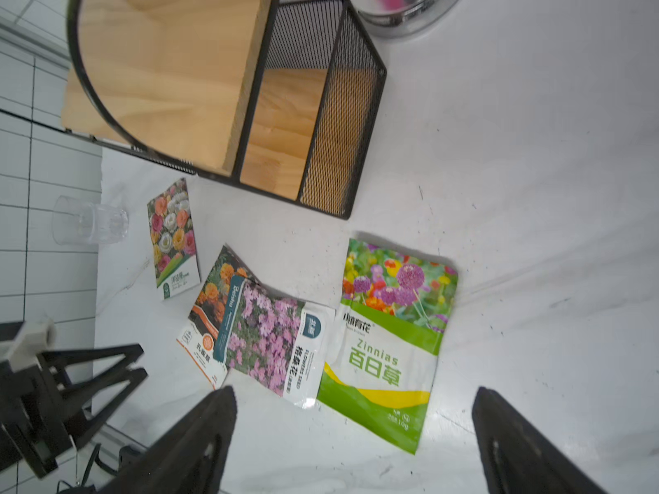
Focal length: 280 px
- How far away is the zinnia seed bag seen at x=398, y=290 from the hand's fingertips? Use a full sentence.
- The straight-line distance between the gripper tips and the zinnia seed bag seen at x=398, y=290 is 19.0 cm.
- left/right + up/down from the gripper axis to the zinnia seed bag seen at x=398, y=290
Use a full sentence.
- The in-plane displacement from the gripper axis to the zinnia seed bag seen at x=398, y=290 amounts to 4.2 cm right and 7.4 cm down.
